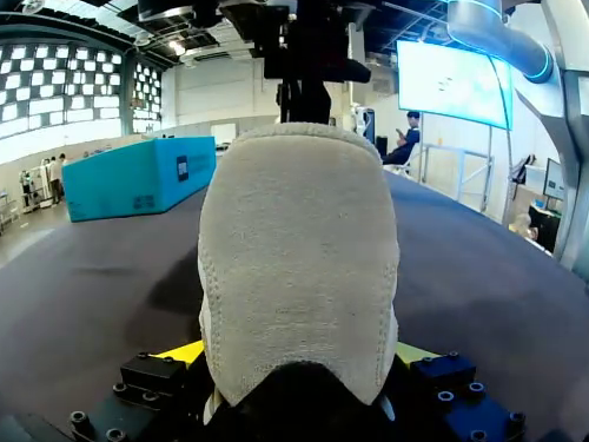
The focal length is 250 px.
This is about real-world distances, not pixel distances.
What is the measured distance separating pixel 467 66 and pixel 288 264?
223.7 centimetres

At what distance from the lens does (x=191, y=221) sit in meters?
0.38

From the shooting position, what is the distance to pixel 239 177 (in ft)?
0.22

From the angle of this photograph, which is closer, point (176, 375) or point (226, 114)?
point (176, 375)

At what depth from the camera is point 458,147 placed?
2729 millimetres

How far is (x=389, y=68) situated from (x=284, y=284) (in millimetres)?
6174

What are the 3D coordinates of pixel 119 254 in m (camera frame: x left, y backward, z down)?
(0.228, -0.265, 0.036)

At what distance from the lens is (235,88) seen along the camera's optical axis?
239.49 inches

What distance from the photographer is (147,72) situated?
508.5 cm

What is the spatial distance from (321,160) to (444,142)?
401.9 cm

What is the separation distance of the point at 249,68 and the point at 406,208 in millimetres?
7063

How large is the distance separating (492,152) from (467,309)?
352.2cm

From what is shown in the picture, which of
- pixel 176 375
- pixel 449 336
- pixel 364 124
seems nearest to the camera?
pixel 176 375

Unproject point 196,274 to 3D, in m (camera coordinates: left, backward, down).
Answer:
(0.095, -0.224, 0.049)

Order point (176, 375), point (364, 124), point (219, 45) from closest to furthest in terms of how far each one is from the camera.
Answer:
point (176, 375)
point (364, 124)
point (219, 45)

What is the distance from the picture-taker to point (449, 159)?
3.23m

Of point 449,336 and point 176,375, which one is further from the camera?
point 449,336

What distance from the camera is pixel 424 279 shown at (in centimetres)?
20.7

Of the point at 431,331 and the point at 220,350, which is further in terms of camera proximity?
the point at 431,331

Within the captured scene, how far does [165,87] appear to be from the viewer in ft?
19.08

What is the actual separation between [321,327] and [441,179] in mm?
4288

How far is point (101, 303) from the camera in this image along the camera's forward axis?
168mm

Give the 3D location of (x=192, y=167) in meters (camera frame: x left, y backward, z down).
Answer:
(0.244, -0.556, -0.132)
